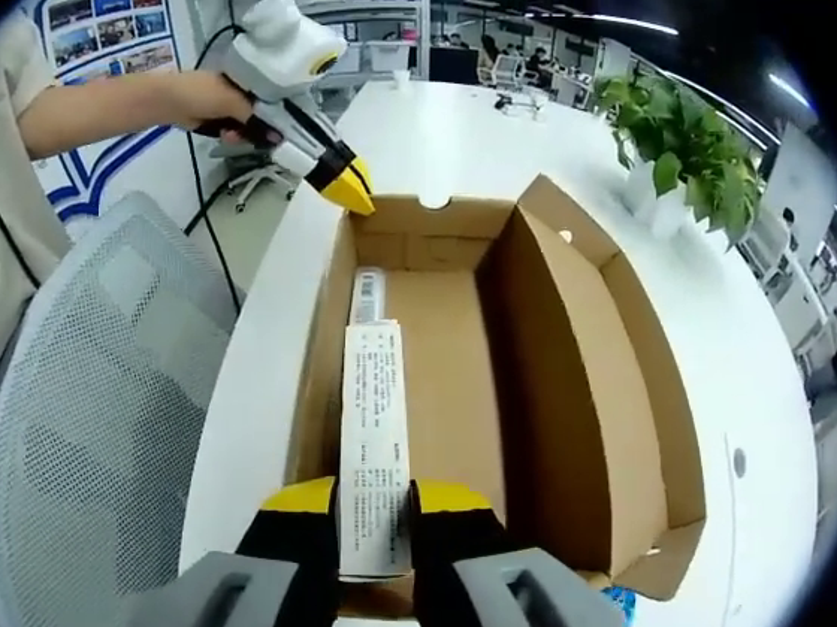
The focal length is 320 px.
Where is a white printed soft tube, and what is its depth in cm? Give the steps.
Location: (374, 415)
Opposite edges: (341, 450), (407, 450)
Apparent size = 407 - 341 = 66 px
Physical size ≈ 2.6 cm
Distance from the camera = focal length · physical size / apparent size = 320 · 2.6 / 66 = 12.6 cm
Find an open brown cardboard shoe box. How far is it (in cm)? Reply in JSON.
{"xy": [576, 362], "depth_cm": 16.0}
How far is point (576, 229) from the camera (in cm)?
26.0
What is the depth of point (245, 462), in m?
0.218
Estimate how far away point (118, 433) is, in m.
0.193
